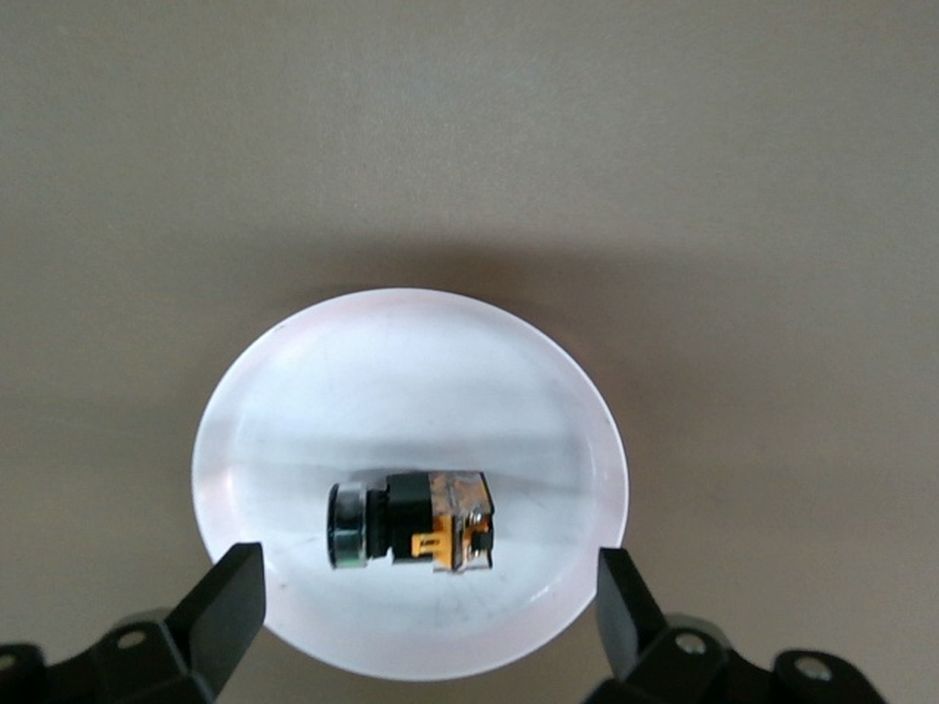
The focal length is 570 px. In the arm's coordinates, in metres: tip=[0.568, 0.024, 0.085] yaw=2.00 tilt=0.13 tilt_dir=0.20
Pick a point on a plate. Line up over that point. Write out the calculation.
Plate: at (413, 368)
Going straight down, the gripper lands at: (452, 441)
Error right in the image ≈ -0.016 m
Error up in the image ≈ 0.034 m
Image right, in the arm's axes = (cos(yaw), sin(yaw)) = (cos(2.00), sin(2.00)) = (-0.416, 0.909)
Image up, in the arm's axes = (-sin(yaw), cos(yaw)) = (-0.909, -0.416)
Move = error right × image right + error up × image up = -0.016 × (-0.416, 0.909) + 0.034 × (-0.909, -0.416) = (-0.024, -0.029) m
Goal = tip + move = (0.568, 0.024) + (-0.024, -0.029) = (0.544, -0.005) m
Distance to move = √((-0.024)² + (-0.029)²) = 0.038 m
Lined up already (within 0.02 m)? 0.038 ≥ 0.02, so no
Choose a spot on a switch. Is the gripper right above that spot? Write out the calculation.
Switch: at (413, 522)
Going straight down, the gripper lands at: (452, 441)
Error right in the image ≈ -0.015 m
Error up in the image ≈ -0.020 m
Image right, in the arm's axes = (cos(yaw), sin(yaw)) = (cos(2.00), sin(2.00)) = (-0.416, 0.909)
Image up, in the arm's axes = (-sin(yaw), cos(yaw)) = (-0.909, -0.416)
Move = error right × image right + error up × image up = -0.015 × (-0.416, 0.909) + (-0.020) × (-0.909, -0.416) = (0.024, -0.005) m
Goal = tip + move = (0.568, 0.024) + (0.024, -0.005) = (0.592, 0.019) m
Distance to move = √(0.024² + (-0.005)²) = 0.025 m
Lined up (within 0.02 m)? 0.025 ≥ 0.02, so no
